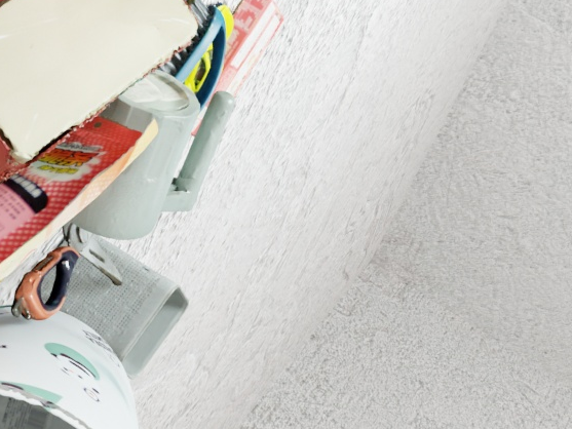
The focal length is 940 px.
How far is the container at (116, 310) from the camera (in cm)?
86.5
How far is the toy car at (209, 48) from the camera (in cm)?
85.9
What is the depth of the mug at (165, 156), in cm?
68.4
